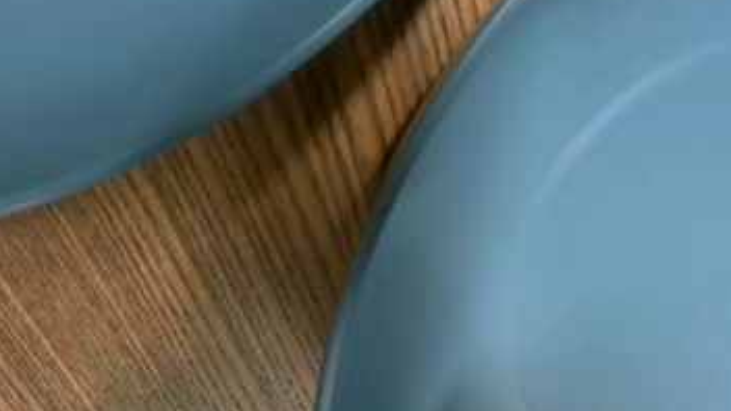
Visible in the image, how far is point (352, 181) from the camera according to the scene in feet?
0.425

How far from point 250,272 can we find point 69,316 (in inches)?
1.39

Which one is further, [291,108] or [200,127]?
[291,108]

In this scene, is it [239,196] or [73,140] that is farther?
[239,196]

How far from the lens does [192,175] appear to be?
125 millimetres

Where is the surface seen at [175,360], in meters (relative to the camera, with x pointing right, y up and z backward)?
(-0.038, -0.031, -0.136)

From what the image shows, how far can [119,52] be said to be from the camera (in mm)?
90

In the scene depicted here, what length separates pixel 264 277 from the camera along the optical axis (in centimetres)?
13.3

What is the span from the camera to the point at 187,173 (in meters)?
0.125

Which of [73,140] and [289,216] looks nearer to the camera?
[73,140]

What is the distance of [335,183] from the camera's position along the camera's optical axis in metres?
0.129

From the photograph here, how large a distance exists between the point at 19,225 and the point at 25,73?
0.137ft

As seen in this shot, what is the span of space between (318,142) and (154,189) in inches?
1.23

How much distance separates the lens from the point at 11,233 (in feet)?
0.407

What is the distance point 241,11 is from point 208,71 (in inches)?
0.40

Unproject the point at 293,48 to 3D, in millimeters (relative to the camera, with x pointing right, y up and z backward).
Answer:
(-8, 17, -75)

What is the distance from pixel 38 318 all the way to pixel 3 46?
0.056 metres

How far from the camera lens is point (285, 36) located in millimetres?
78

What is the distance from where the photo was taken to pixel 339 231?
132mm

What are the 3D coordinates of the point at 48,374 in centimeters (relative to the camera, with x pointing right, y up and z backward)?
(-6.2, -3.3, -13.3)
